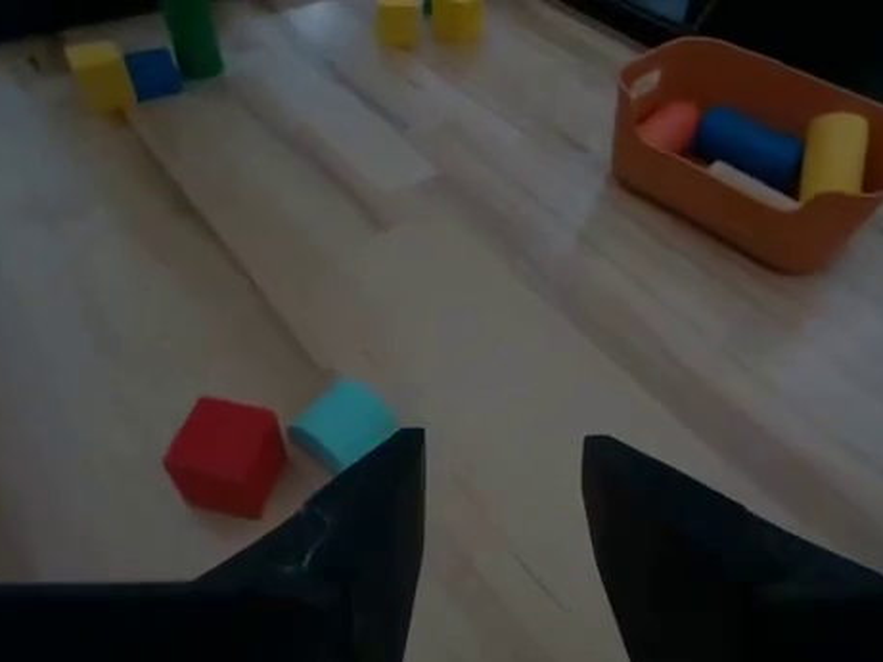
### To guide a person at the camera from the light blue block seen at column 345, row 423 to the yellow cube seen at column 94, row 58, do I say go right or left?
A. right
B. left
B

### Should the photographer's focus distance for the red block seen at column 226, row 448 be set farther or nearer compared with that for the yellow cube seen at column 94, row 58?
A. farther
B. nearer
B

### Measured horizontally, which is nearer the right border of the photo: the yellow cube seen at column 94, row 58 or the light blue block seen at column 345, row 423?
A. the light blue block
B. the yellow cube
A

